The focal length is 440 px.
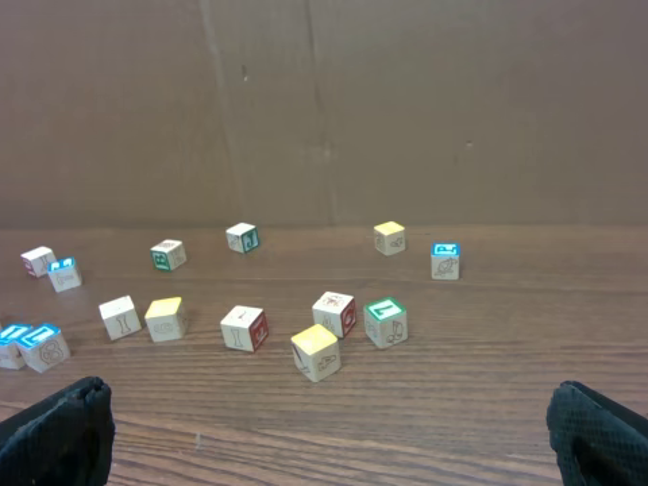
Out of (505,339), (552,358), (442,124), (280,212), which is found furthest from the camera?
(280,212)

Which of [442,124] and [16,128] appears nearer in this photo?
[442,124]

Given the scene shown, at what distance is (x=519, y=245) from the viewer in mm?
532

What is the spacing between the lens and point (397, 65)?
54.6 centimetres

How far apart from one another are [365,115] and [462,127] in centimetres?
12.8

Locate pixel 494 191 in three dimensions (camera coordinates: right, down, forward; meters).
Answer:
(0.231, -0.070, 0.582)

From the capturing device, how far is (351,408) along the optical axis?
1.092ft

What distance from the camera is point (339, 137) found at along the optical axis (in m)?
0.602

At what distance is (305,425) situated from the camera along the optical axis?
323mm

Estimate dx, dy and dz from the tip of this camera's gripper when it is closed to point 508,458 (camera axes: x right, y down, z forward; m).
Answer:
(0.116, 0.104, 0.182)

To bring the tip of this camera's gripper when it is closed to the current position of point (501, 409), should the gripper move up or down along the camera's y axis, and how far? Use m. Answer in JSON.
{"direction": "down", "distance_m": 0.086}

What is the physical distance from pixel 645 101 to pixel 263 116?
1.568 ft

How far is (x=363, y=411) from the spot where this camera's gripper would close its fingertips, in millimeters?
252

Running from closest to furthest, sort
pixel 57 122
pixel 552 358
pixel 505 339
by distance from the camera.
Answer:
pixel 552 358 < pixel 505 339 < pixel 57 122

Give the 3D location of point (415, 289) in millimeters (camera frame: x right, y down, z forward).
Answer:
(99, 50, 472)

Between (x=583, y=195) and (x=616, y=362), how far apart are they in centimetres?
29.1

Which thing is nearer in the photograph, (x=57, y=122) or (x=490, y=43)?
(x=490, y=43)

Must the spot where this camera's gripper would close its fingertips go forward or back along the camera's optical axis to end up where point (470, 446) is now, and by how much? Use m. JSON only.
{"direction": "forward", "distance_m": 0.194}

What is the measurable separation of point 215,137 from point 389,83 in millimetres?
265

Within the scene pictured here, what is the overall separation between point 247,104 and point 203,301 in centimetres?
28.5

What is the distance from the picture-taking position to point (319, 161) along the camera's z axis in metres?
0.625

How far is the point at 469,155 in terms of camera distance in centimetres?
57.1

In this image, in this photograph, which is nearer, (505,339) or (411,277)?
(505,339)

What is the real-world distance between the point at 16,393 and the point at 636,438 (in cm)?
47.3

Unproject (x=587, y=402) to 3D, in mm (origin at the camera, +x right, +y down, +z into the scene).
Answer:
(50, 30, 81)

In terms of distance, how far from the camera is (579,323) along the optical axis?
0.386 metres

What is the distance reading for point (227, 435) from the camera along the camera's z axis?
32.4 centimetres
